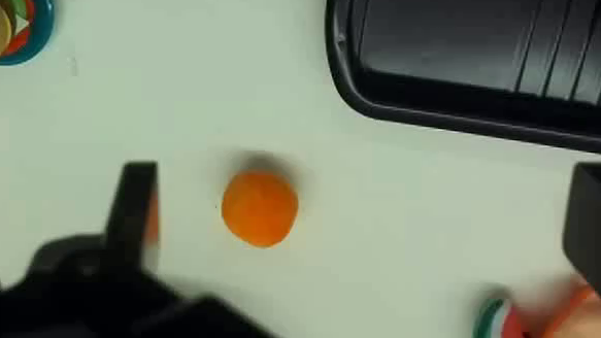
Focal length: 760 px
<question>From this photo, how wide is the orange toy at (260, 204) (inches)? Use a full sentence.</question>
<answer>The orange toy at (260, 204) is approximately 2.1 inches in width.</answer>
